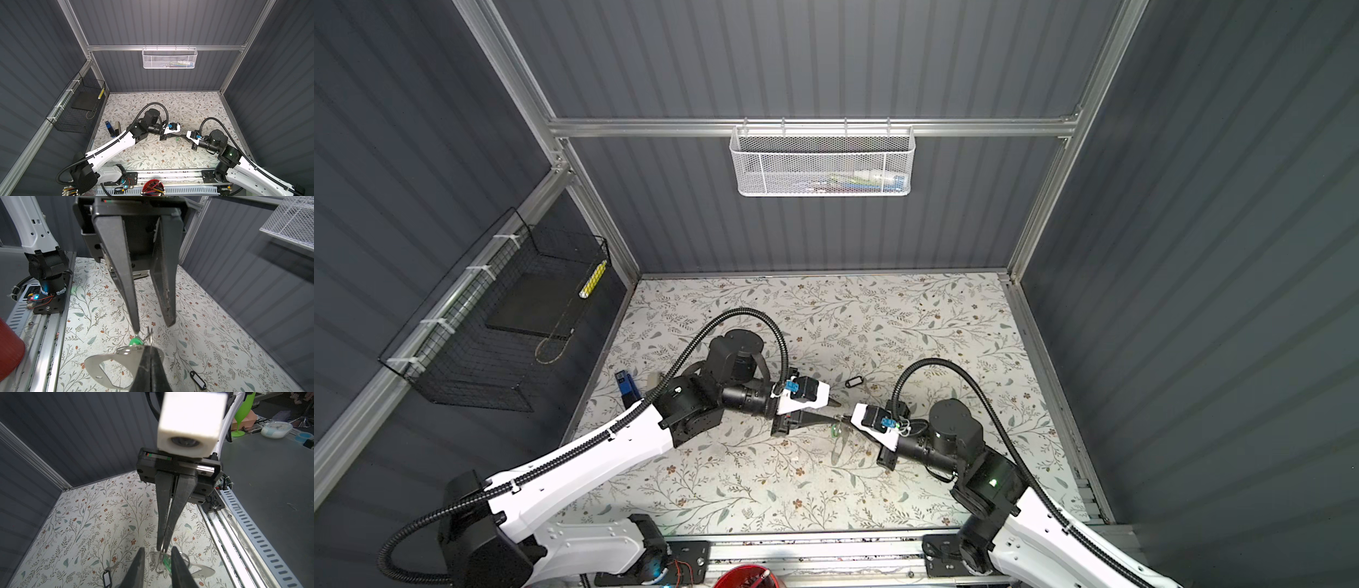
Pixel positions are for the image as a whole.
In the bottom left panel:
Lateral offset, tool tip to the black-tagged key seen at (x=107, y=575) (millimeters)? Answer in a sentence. With respect to the gripper tips, the lateral displacement of the black-tagged key seen at (x=107, y=575) is 144 mm left.
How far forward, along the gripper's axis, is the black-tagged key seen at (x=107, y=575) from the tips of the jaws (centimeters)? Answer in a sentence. Depth-wise, along the approach, the black-tagged key seen at (x=107, y=575) lies in front of the fingers by 12.8 cm.
